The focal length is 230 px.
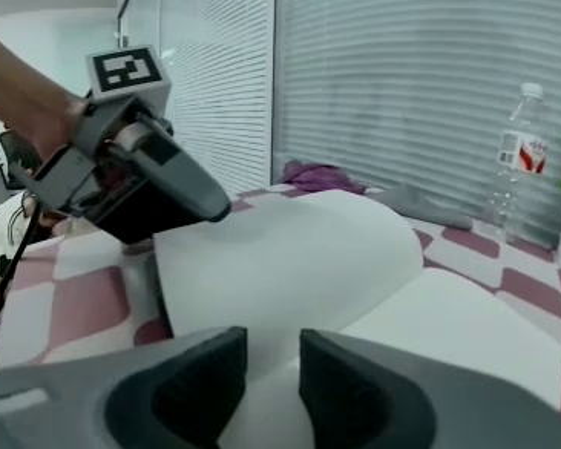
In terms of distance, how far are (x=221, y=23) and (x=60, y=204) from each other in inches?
38.02

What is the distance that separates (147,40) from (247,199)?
5.969 ft

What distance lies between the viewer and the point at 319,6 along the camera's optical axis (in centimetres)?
45.3

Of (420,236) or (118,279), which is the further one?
(420,236)

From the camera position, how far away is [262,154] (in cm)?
75.1

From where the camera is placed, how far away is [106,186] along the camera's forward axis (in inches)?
7.18

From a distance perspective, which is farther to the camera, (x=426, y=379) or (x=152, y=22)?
(x=152, y=22)

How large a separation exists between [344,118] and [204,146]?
74.5cm

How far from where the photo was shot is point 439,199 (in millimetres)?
428

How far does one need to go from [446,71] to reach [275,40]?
47.7 centimetres

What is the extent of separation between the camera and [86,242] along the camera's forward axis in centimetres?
22.8

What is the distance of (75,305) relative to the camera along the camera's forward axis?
0.471 ft

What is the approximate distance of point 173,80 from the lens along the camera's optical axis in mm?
1116

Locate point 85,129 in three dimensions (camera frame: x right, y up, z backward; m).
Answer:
(-0.140, 0.068, -0.128)

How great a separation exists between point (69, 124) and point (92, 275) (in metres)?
0.135

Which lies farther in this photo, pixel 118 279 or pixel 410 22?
pixel 410 22

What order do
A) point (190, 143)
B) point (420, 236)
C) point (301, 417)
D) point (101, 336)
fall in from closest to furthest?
1. point (301, 417)
2. point (101, 336)
3. point (420, 236)
4. point (190, 143)

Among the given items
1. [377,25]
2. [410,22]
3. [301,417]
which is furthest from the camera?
[377,25]

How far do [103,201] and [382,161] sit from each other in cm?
52.0

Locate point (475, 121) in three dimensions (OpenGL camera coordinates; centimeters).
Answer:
(36.0, 18.5, -33.0)

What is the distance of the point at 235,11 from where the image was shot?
0.642 meters

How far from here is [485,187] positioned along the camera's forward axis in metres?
0.353

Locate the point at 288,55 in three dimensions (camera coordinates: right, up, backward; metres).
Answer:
(0.026, 0.481, -0.569)
